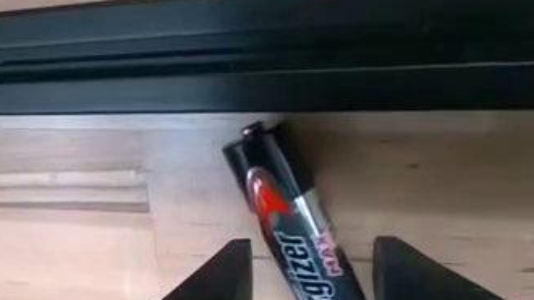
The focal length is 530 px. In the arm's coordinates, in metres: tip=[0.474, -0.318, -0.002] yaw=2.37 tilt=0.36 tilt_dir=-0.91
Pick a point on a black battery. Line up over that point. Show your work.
Black battery: at (301, 268)
Spot straight below the gripper: (323, 262)
Gap right in the picture: about 0.000 m
Gap up in the picture: about 0.006 m
Picture right, in the arm's axes = (cos(yaw), sin(yaw)) = (cos(2.37), sin(2.37)) = (-0.717, 0.697)
Picture up, in the arm's axes = (-sin(yaw), cos(yaw)) = (-0.697, -0.717)
Move = gap right * picture right + gap up * picture up = 0.000 * (-0.717, 0.697) + 0.006 * (-0.697, -0.717) = (-0.004, -0.004) m
New position = tip + move = (0.474, -0.318) + (-0.004, -0.004) = (0.470, -0.322) m
Length of the move = sqrt((-0.004)^2 + (-0.004)^2) = 0.006 m
Lined up before moving (within 0.02 m)? 0.006 < 0.02, so yes
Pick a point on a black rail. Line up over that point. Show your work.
Black rail: at (262, 49)
Spot straight below the gripper: (323, 262)
Gap right in the picture: about -0.007 m
Gap up in the picture: about 0.043 m
Picture right, in the arm's axes = (cos(yaw), sin(yaw)) = (cos(2.37), sin(2.37)) = (-0.717, 0.697)
Picture up, in the arm's axes = (-sin(yaw), cos(yaw)) = (-0.697, -0.717)
Move = gap right * picture right + gap up * picture up = -0.007 * (-0.717, 0.697) + 0.043 * (-0.697, -0.717) = (-0.025, -0.036) m
New position = tip + move = (0.474, -0.318) + (-0.025, -0.036) = (0.449, -0.354) m
Length of the move = sqrt((-0.025)^2 + (-0.036)^2) = 0.044 m
Lined up before moving (within 0.02 m)? 0.044 >= 0.02, so no
